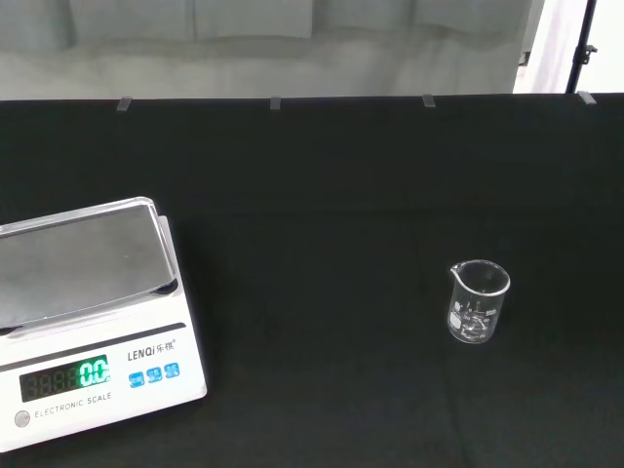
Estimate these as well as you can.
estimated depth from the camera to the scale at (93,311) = 57.3 centimetres
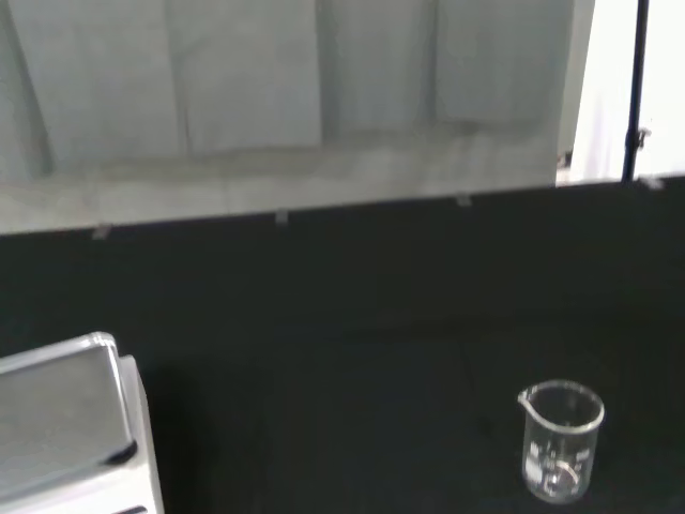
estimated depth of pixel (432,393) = 60.3 centimetres
